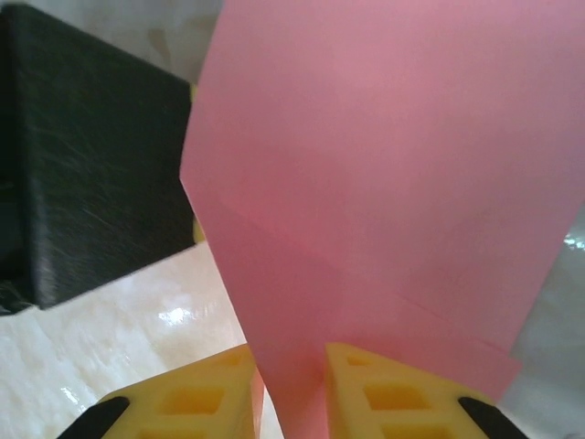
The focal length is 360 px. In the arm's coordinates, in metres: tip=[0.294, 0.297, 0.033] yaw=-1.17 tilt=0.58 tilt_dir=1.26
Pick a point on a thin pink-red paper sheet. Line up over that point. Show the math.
Thin pink-red paper sheet: pixel (382, 171)
Going straight down, the gripper lands at: (322, 333)
Error right in the image ≈ 0.018 m
Error up in the image ≈ 0.049 m
Image right, in the arm's axes = (cos(yaw), sin(yaw)) = (cos(-1.17), sin(-1.17)) = (0.390, -0.921)
Image up, in the arm's axes = (-sin(yaw), cos(yaw)) = (0.921, 0.390)
Move = error right · image right + error up · image up = 0.018 · (0.390, -0.921) + 0.049 · (0.921, 0.390) = (0.052, 0.003) m
New position = tip + move = (0.294, 0.297) + (0.052, 0.003) = (0.346, 0.300) m
Length of the move = √(0.052² + 0.003²) = 0.052 m
Lined up already (within 0.02 m)? 0.052 ≥ 0.02, so no
